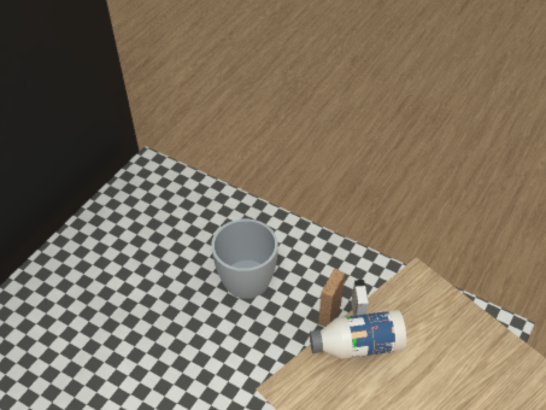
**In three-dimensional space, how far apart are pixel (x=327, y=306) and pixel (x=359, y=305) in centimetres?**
4.4

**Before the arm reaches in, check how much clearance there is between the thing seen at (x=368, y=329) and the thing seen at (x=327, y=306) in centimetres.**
0.7

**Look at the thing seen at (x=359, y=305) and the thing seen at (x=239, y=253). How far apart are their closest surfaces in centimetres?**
11.1

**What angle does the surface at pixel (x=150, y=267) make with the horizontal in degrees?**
0

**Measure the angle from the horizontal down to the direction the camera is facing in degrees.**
49

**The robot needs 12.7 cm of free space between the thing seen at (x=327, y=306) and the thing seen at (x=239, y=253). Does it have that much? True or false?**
false

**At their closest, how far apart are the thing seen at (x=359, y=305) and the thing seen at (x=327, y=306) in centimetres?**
1.5

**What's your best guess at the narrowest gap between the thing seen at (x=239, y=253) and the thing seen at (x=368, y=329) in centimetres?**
9.6

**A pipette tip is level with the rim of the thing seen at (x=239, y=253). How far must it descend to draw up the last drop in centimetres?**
7.8

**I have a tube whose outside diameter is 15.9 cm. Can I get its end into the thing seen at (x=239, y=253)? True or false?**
false

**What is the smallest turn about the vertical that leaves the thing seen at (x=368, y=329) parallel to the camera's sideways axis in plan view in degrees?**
8

